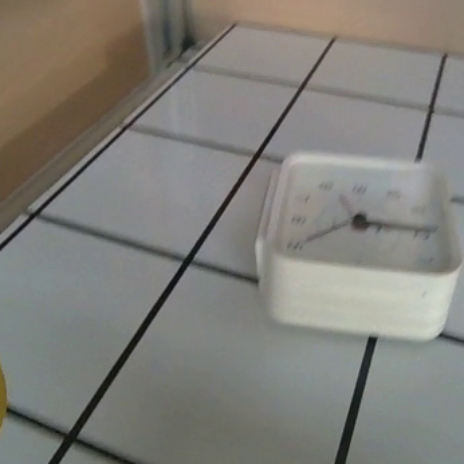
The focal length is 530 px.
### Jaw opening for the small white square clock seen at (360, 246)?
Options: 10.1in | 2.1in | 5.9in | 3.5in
3.5in

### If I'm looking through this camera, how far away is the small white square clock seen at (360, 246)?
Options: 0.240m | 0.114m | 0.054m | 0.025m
0.240m

